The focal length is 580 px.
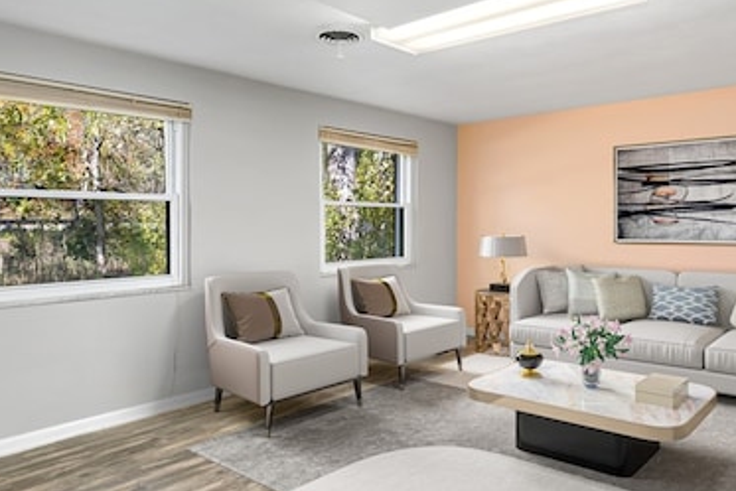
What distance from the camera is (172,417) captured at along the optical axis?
13.4ft

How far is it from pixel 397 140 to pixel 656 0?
327 cm

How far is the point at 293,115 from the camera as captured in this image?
5.00 m

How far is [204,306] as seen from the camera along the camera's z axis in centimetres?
439

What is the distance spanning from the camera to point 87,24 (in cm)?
350

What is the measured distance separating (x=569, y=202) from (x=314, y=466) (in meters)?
3.83

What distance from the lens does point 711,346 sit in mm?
3999

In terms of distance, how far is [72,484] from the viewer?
10.2 feet

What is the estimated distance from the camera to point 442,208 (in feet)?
21.6

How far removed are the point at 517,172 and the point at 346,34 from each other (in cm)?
321

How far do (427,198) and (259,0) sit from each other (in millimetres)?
3605

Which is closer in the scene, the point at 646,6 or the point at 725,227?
the point at 646,6

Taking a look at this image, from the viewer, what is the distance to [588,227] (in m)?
5.61

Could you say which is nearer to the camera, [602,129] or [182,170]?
[182,170]

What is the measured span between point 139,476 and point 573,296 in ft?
12.4

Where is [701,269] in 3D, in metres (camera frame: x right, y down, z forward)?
(2.97, 0.21, 4.92)

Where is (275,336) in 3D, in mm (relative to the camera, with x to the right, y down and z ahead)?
(-670, 669, 4344)

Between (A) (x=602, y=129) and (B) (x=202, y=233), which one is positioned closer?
(B) (x=202, y=233)

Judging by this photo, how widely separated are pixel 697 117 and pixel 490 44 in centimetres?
244

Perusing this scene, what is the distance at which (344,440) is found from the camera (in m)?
3.56

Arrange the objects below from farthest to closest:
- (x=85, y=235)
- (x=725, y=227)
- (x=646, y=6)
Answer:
1. (x=725, y=227)
2. (x=85, y=235)
3. (x=646, y=6)

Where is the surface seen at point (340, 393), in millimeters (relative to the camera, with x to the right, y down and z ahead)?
(-199, 1151, 4542)

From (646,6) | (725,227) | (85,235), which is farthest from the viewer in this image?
(725,227)
